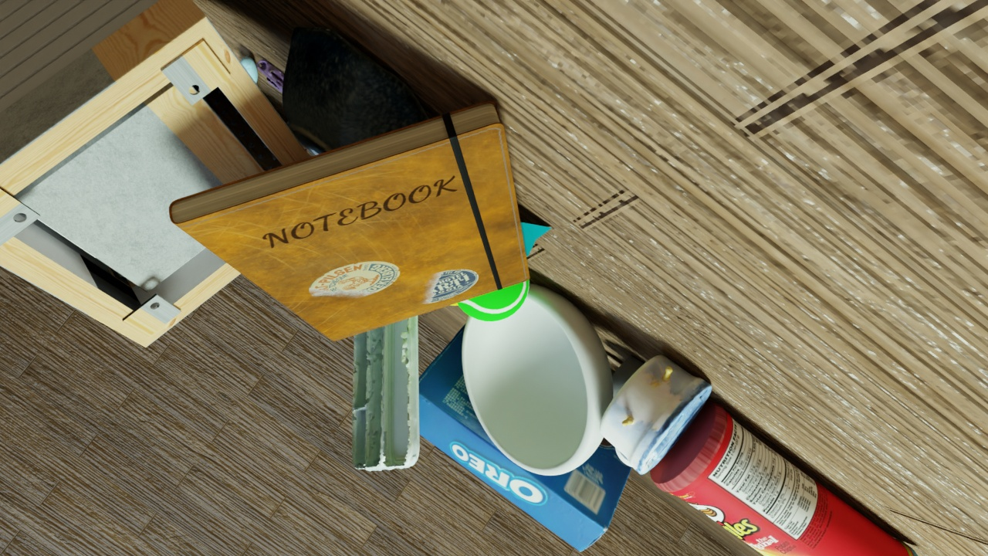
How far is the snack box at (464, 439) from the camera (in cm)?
77.5
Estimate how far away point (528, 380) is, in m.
0.62
